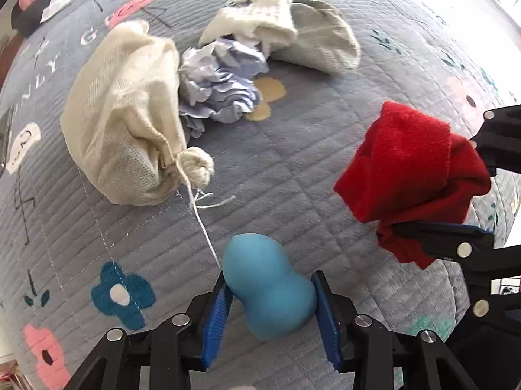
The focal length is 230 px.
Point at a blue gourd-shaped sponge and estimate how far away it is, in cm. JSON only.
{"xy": [277, 298], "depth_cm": 9.8}
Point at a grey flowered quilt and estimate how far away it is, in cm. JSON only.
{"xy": [81, 265], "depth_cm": 13.5}
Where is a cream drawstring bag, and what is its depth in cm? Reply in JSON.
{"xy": [120, 124], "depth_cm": 8.6}
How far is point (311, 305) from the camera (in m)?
0.100
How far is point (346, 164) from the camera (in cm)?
15.4
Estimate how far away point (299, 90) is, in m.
0.158
